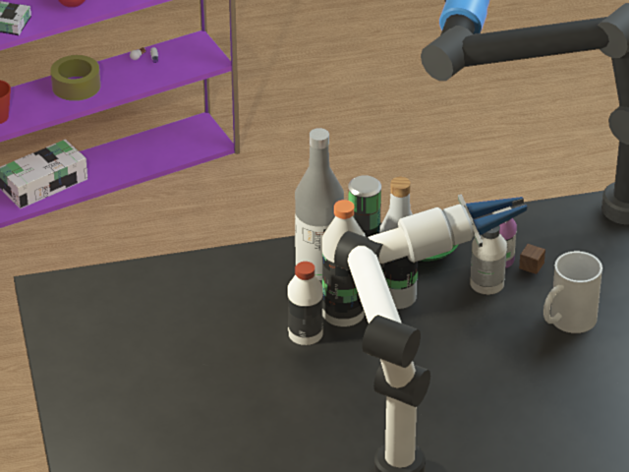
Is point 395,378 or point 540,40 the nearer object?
point 395,378

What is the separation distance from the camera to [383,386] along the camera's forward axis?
320.1 cm

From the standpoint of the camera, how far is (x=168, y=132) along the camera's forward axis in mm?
5373

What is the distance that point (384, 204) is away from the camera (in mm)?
5188

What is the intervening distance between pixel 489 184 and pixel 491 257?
5.463 feet

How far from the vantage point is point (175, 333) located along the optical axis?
356.9cm

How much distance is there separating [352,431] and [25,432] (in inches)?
54.76

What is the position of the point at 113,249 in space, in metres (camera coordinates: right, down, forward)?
(-0.447, 0.029, 5.070)

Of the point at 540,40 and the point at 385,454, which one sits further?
the point at 540,40

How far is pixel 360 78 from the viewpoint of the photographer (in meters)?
5.56

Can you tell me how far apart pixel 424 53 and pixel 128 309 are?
0.62 metres

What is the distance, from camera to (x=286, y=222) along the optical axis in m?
5.14

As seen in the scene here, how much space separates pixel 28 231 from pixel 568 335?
6.158ft

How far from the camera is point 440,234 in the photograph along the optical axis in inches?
134.00

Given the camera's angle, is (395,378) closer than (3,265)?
Yes

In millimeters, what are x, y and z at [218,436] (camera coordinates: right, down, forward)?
(-143, 298, 3396)

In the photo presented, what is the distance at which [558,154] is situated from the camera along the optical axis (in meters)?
5.33
